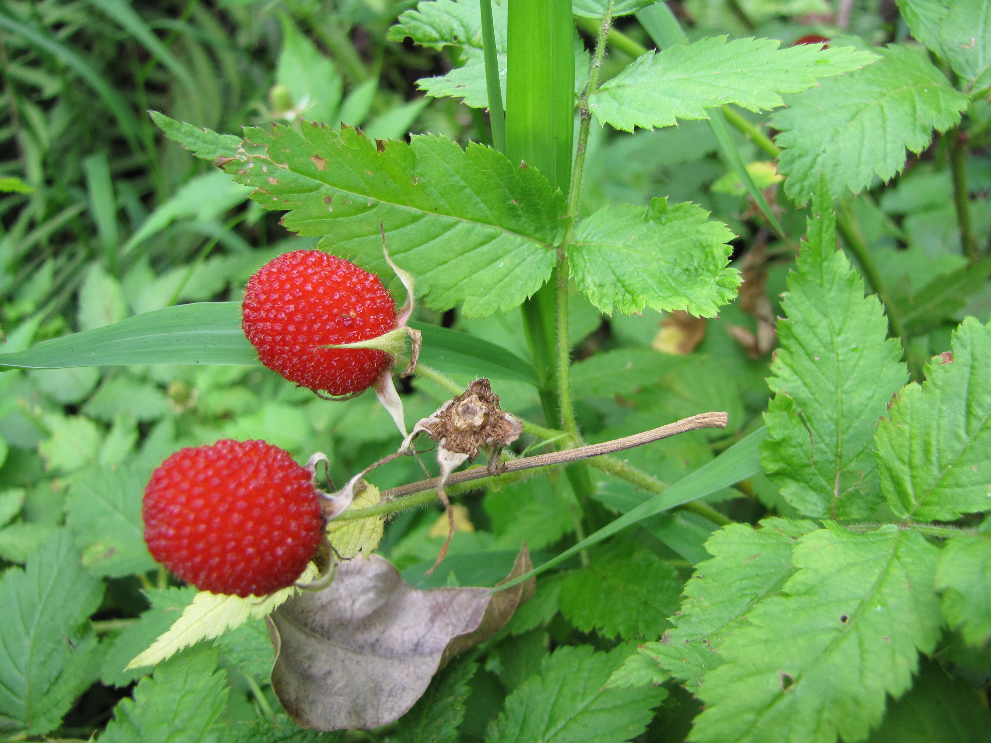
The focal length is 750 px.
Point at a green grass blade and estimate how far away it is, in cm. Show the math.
Location: (676, 494)
Edges: (499, 589), (765, 433)
Size in pixels = sqrt((765 - 499)^2 + (589 - 433)^2) = 308 px
True size: about 3.9 cm
Distance from the camera = focal length * true size / size in pixels = 750 * 3.9 / 308 = 9.5 cm
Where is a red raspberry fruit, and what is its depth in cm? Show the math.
Location: (233, 516)
Edges: (144, 502), (322, 530)
Size in pixels = sqrt((322 - 144)^2 + (530 - 502)^2) = 180 px
True size: about 1.8 cm
Distance from the camera = focal length * true size / size in pixels = 750 * 1.8 / 180 = 7.5 cm
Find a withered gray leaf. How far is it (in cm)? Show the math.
Location: (378, 642)
Edges: (273, 682), (532, 581)
Size in pixels = sqrt((532 - 273)^2 + (682 - 581)^2) = 278 px
True size: about 3.6 cm
Distance from the camera = focal length * true size / size in pixels = 750 * 3.6 / 278 = 9.7 cm
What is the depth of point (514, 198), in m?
0.094
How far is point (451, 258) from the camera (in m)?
0.094
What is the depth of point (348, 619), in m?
0.098
